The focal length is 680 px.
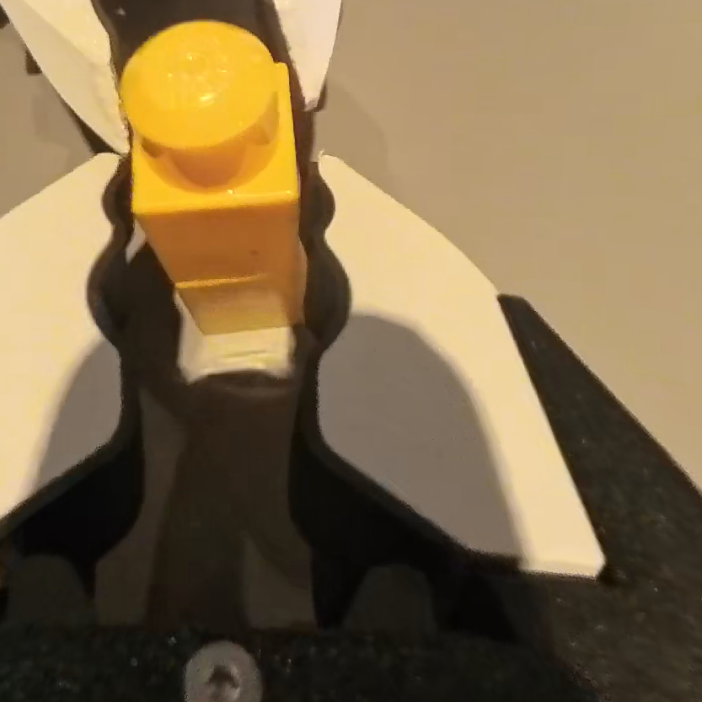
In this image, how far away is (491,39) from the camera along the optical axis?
21.8 cm

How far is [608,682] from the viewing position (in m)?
0.064

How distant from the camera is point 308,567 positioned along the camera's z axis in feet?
0.579

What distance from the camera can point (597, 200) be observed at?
8.01 inches

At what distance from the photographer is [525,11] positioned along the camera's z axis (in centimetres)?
22.1

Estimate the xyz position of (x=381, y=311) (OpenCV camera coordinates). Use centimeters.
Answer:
(0.3, -0.7, 9.0)

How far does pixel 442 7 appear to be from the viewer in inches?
8.70

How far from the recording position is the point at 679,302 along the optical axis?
197 mm

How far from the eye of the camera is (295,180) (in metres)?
0.116

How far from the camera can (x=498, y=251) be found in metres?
0.199
